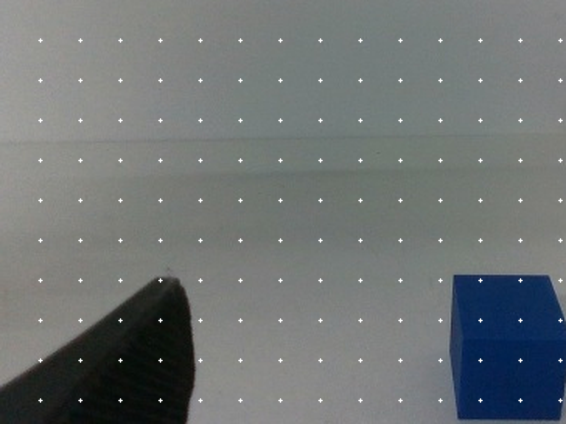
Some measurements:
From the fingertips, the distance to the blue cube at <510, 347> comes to 210 mm.
